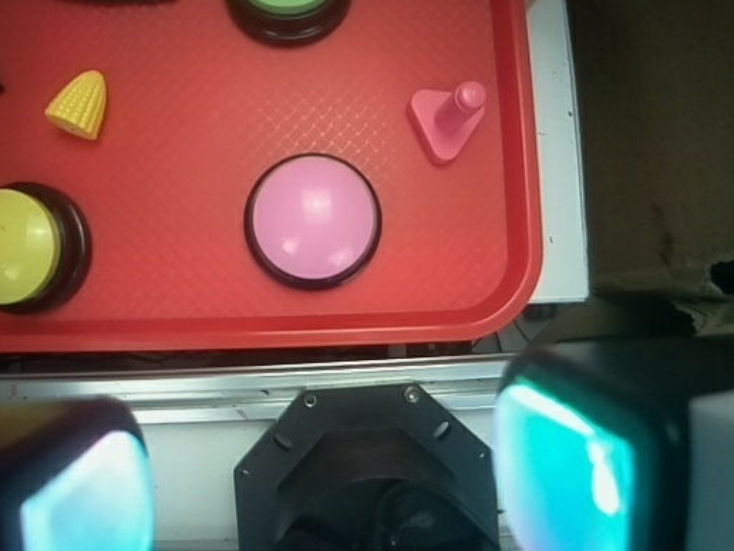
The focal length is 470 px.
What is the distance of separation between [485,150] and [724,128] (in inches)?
5.24

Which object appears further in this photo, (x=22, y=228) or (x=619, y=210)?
(x=619, y=210)

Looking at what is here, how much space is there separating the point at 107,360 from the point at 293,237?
148mm

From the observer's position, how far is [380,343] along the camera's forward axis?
0.299 m

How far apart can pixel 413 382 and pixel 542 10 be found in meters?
0.274

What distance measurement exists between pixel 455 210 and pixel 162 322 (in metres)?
0.203

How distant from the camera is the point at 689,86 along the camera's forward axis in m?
0.264

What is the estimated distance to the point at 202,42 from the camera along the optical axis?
29.8 centimetres

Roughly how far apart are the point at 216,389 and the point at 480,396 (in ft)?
0.548

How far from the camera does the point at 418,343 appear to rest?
31.0 cm

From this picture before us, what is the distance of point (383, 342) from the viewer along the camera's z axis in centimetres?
30.0

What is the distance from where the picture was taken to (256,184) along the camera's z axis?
11.24 inches

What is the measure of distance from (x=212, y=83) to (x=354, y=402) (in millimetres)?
223

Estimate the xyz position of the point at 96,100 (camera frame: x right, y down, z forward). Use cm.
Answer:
(-16.8, -10.9, 27.0)

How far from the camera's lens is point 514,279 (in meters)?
0.311

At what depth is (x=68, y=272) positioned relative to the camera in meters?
0.269

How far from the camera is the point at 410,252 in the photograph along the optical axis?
1.015 ft

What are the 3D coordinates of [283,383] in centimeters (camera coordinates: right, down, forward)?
(-5.2, 6.8, 29.3)

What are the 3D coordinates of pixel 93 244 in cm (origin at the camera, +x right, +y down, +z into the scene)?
(-17.6, -2.0, 28.5)

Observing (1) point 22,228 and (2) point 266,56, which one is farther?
(2) point 266,56
